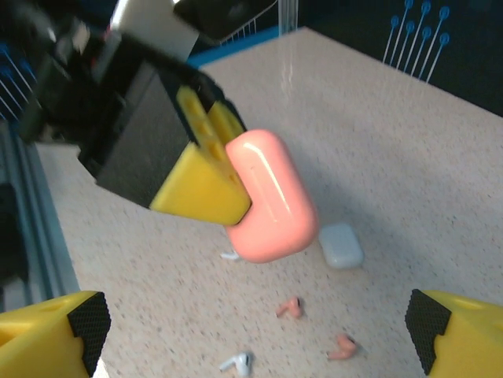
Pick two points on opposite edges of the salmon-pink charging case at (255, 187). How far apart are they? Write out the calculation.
True size ≈ 5.8 cm
Edge pixels: (233, 139), (287, 255)
Size in the image = √((287 - 233)² + (255 - 139)²) = 128 px
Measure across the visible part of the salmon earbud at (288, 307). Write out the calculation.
True size ≈ 2.4 cm
Edge pixels: (279, 307), (301, 307)
Size in the image = 301 - 279 = 22 px
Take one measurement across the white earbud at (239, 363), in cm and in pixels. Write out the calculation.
True size ≈ 2.6 cm
Edge pixels: (225, 362), (250, 365)
Size in the image = √((250 - 225)² + (365 - 362)²) = 25 px
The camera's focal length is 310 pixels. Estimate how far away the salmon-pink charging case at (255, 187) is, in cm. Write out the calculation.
Depth = focal length × true size / size in the image = 310 × 5.8 / 128 = 14.0 cm
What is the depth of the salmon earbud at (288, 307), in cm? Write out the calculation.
Depth = focal length × true size / size in the image = 310 × 2.4 / 22 = 33.8 cm
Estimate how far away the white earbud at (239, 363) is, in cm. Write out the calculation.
Depth = focal length × true size / size in the image = 310 × 2.6 / 25 = 32.2 cm
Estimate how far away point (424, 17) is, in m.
0.57
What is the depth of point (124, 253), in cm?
40.6
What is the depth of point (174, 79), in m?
0.14
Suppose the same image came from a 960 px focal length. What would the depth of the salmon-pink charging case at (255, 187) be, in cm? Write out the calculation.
Depth = focal length × true size / size in the image = 960 × 5.8 / 128 = 43.5 cm
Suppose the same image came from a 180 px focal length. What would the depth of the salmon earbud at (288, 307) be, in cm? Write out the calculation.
Depth = focal length × true size / size in the image = 180 × 2.4 / 22 = 19.6 cm
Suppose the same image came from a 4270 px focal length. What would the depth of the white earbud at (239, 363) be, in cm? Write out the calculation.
Depth = focal length × true size / size in the image = 4270 × 2.6 / 25 = 444.1 cm
